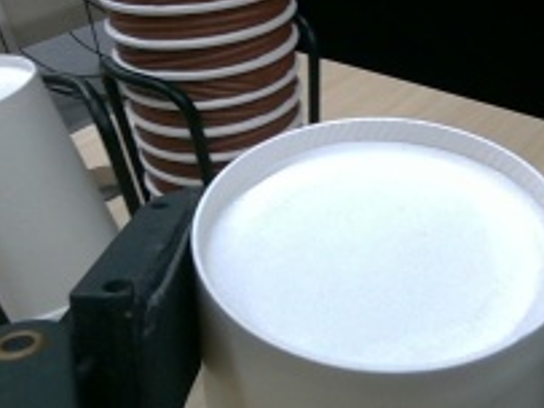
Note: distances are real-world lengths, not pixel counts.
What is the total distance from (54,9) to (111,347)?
1698 mm

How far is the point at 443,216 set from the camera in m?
0.089

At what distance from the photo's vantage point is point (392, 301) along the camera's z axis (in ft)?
0.259

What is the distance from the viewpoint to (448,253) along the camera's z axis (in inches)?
3.29

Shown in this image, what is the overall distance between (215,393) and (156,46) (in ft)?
0.607

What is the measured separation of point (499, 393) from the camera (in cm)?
7.1

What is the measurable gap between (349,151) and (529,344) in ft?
0.161

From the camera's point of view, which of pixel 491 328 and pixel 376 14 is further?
pixel 376 14

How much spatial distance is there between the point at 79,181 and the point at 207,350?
170 mm

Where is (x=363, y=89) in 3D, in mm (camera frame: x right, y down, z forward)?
(79, -98, 491)

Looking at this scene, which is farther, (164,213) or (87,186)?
(87,186)

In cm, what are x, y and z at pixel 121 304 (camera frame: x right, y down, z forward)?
(-1.8, 1.2, 7.2)

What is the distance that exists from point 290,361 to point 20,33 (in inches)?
66.57

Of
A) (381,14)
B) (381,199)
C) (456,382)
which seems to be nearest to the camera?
(456,382)

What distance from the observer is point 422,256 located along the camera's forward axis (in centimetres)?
8.4

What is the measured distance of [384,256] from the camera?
0.278 feet

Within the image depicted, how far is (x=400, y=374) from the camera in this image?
0.218ft

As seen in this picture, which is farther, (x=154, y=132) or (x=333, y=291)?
(x=154, y=132)

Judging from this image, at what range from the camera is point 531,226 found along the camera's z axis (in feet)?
0.281

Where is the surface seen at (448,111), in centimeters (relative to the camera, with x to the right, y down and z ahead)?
(13.9, -7.2, 44.3)

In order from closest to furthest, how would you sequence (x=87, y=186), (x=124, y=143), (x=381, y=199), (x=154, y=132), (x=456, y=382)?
1. (x=456, y=382)
2. (x=381, y=199)
3. (x=87, y=186)
4. (x=154, y=132)
5. (x=124, y=143)

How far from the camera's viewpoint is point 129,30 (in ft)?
0.815
